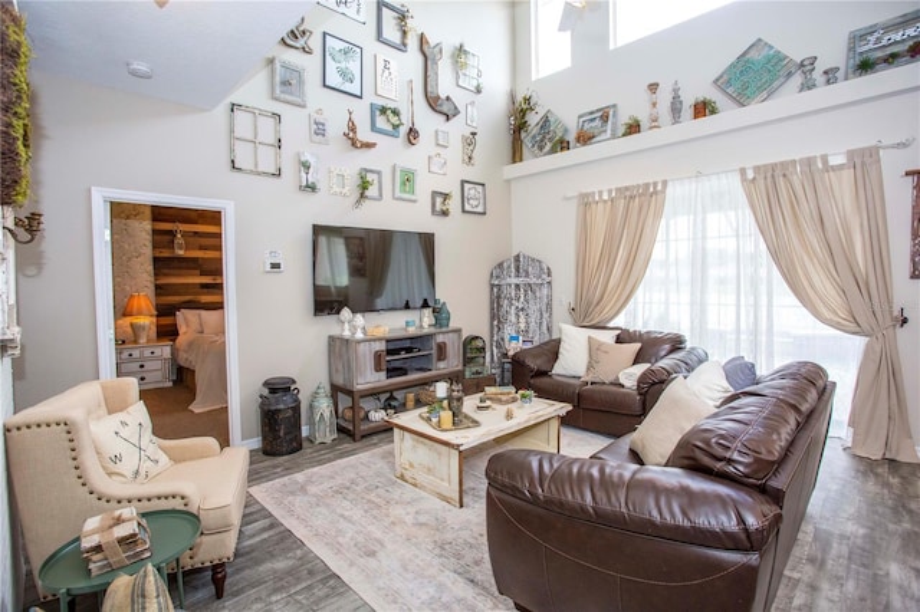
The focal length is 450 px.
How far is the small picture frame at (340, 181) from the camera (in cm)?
433.6
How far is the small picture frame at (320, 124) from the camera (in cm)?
415.2
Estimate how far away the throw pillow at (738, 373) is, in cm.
299.1
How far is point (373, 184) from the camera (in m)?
4.594
